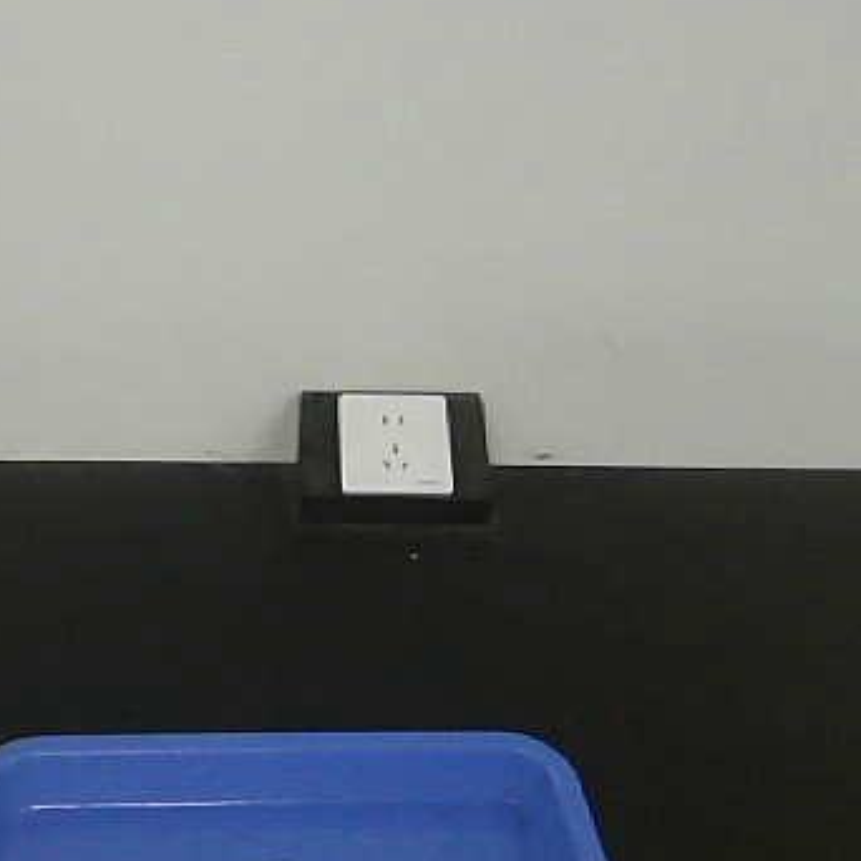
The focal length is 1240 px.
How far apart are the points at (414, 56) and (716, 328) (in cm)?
32.9
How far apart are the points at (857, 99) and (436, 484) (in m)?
0.415
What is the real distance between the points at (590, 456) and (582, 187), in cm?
23.0
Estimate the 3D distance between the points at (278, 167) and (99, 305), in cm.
17.8
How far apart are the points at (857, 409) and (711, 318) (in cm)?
15.4
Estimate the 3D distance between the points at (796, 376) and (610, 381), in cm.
15.4
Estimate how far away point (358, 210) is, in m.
0.938
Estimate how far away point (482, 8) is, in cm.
87.7
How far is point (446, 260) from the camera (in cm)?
95.3
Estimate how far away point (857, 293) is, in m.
0.967
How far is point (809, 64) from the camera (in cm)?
89.2
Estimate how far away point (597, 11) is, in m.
0.878
